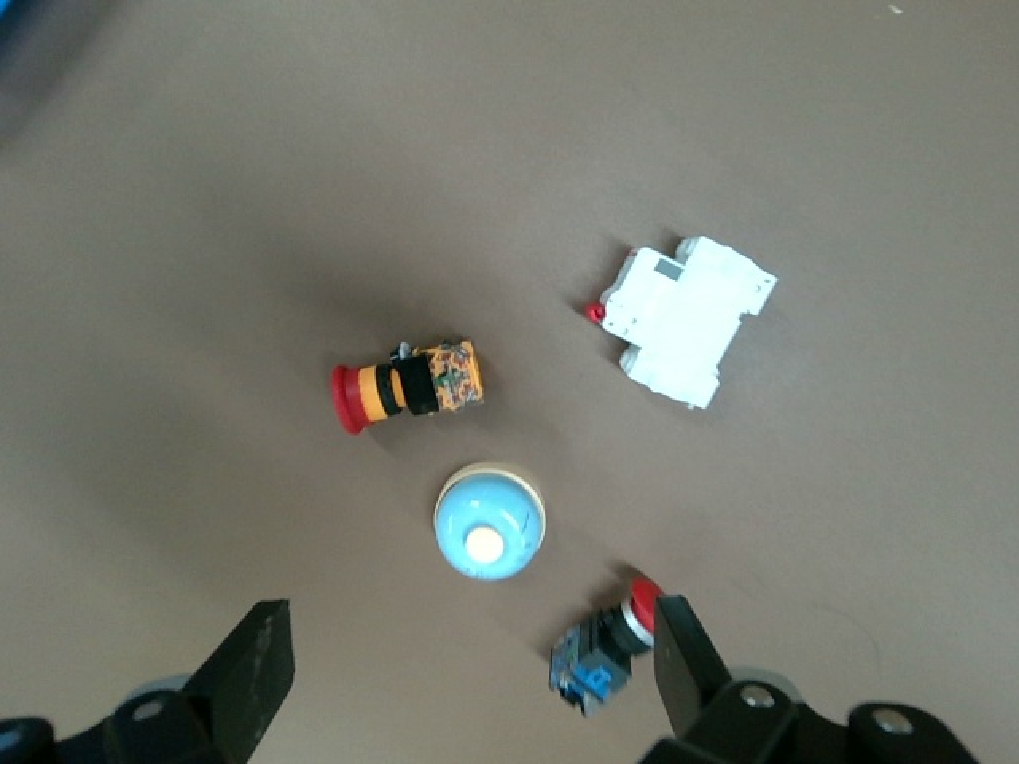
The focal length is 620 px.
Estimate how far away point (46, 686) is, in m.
0.400
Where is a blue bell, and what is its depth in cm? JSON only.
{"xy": [491, 521], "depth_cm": 32.3}
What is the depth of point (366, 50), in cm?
31.5
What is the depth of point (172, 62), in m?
0.320
